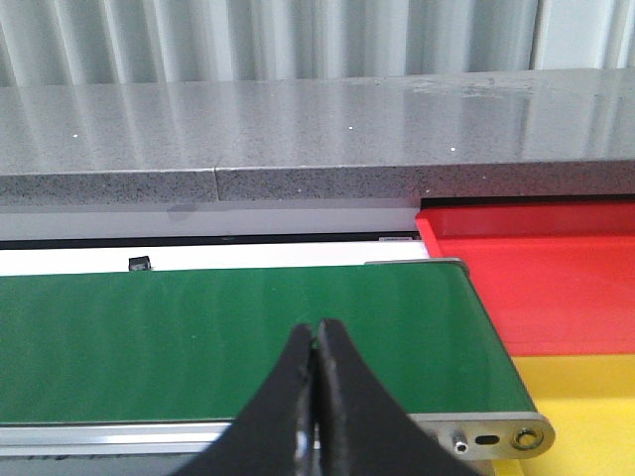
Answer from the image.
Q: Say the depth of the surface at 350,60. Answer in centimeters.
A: 109.2 centimeters
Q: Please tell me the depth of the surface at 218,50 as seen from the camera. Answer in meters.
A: 1.080 meters
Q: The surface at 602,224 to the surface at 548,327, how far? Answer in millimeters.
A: 197 millimeters
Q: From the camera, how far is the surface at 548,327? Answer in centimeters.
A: 40.2 centimeters
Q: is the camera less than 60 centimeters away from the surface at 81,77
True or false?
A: false
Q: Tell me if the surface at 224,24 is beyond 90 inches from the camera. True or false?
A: false
